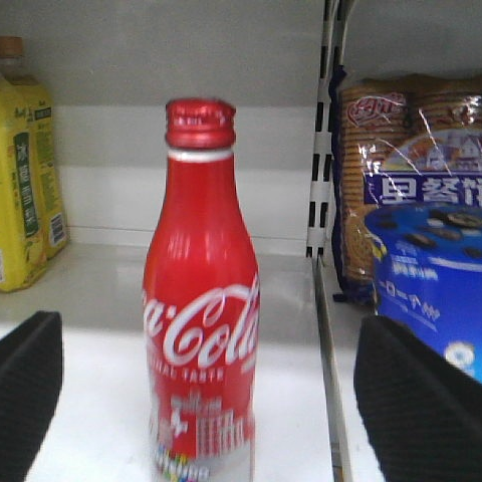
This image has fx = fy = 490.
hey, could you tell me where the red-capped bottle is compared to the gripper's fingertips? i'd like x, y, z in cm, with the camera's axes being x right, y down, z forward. (-0.5, -0.9, 7.7)
